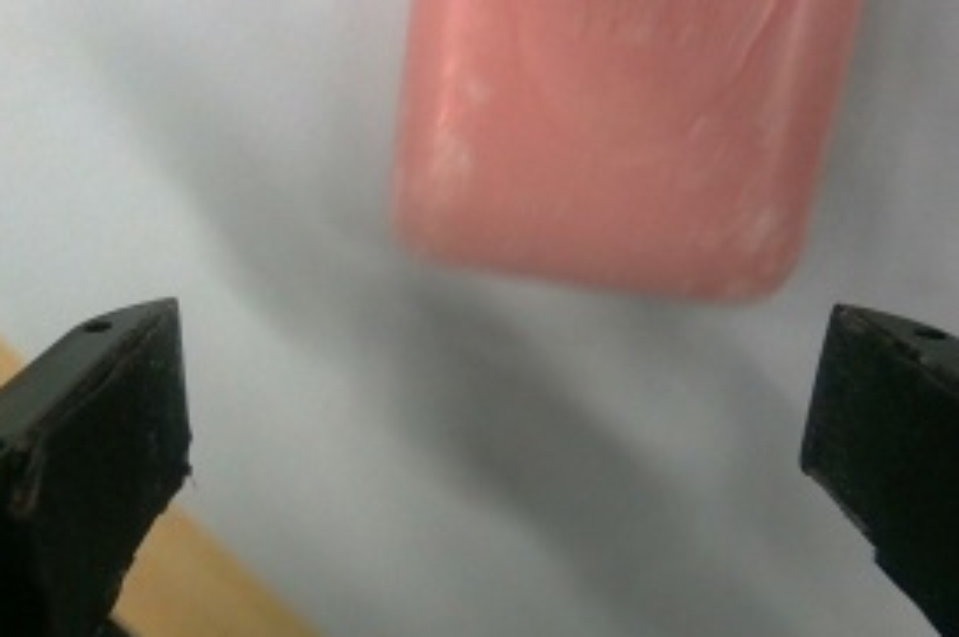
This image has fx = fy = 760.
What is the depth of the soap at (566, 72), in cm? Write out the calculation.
Actual size ≈ 5.3 cm
Edge pixels: (406, 56), (834, 99)
Size in the image = √((834 − 406)² + (99 − 56)²) = 430 px
Distance from the camera = focal length × actual size ÷ size in the image = 760 × 5.3 ÷ 430 = 9.4 cm
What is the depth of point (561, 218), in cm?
9.5
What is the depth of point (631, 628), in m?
0.144
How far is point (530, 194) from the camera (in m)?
0.095
